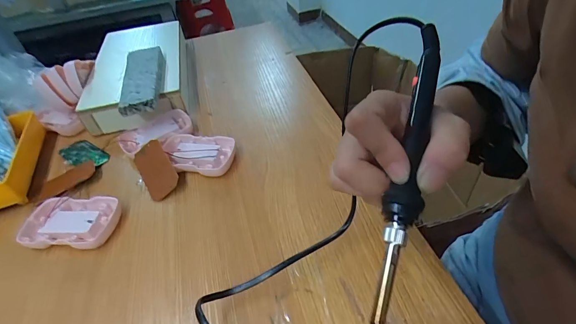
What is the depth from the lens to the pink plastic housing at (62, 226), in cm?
31.3
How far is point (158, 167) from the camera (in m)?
0.347
